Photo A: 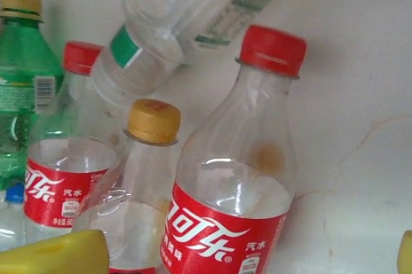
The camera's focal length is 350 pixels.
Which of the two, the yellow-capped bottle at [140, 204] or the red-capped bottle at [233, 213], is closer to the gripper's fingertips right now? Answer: The red-capped bottle.
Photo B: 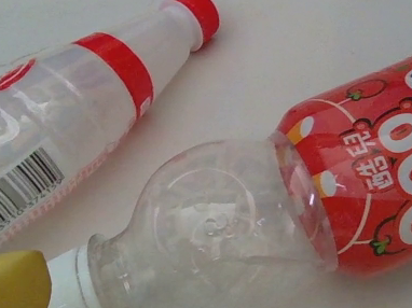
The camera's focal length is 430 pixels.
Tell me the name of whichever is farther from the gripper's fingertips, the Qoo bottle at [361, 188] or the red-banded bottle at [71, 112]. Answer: The red-banded bottle.
